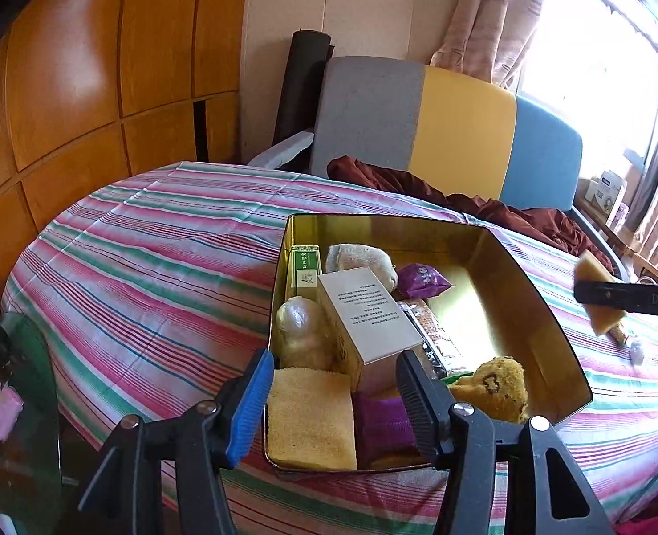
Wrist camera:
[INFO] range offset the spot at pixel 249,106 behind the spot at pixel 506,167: 38 cm
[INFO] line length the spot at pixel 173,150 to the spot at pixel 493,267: 108 cm
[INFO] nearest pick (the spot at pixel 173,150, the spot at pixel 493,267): The spot at pixel 493,267
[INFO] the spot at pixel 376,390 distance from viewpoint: 19 cm
